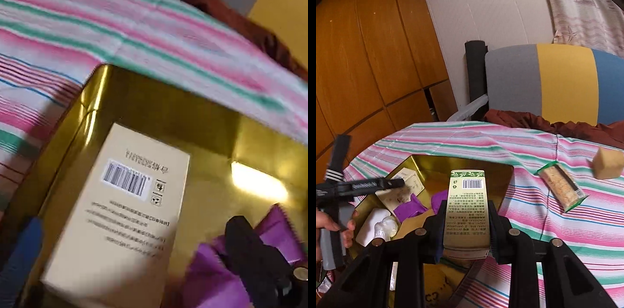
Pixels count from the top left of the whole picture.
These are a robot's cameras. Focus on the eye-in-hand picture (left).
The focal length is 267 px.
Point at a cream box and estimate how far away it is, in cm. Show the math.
Location: (122, 214)
Opposite edges: (74, 203), (173, 245)
Apparent span = sqrt((173 - 74)^2 + (245 - 203)^2) = 108 px
Actual span: about 5.0 cm
Depth = focal length * actual span / apparent span = 267 * 5.0 / 108 = 12.4 cm
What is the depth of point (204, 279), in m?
0.130
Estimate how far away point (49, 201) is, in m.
0.168
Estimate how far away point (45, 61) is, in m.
0.241
